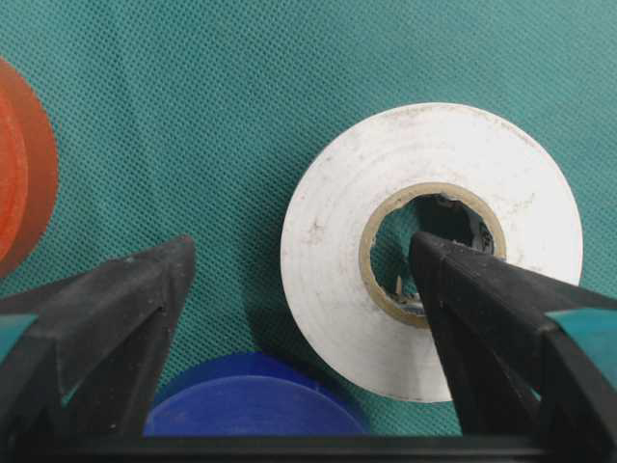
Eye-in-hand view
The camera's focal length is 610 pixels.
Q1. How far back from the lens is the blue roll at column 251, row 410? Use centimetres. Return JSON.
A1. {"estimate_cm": 15.6}

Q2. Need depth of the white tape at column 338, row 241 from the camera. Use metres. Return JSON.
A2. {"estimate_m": 0.150}

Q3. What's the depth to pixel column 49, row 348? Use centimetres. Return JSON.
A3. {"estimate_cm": 9.2}

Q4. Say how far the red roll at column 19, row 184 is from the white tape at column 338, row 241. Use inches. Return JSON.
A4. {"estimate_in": 3.1}

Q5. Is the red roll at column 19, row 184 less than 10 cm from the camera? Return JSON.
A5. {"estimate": false}

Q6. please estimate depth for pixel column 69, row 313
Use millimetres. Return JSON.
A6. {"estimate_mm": 104}

